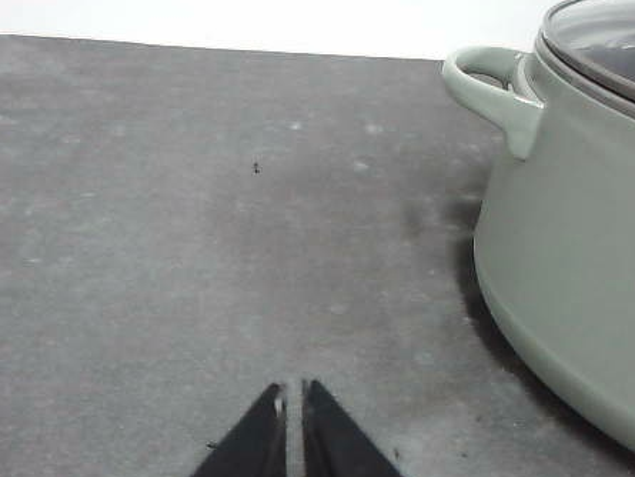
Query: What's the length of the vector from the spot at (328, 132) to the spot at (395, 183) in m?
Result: Approximately 0.098 m
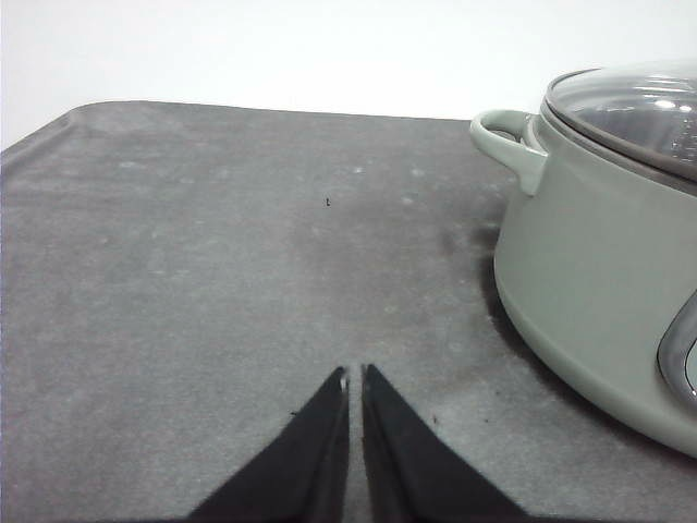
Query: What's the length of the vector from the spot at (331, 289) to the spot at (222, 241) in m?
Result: Approximately 0.110 m
